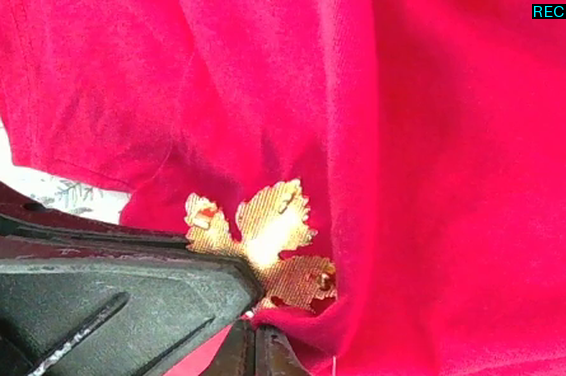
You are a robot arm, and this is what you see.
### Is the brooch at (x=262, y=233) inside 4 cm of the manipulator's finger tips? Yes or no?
yes

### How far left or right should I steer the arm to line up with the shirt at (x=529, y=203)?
About 7.6 cm to the right, I think.

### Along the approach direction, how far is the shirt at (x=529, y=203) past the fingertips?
Roughly 2.7 cm.

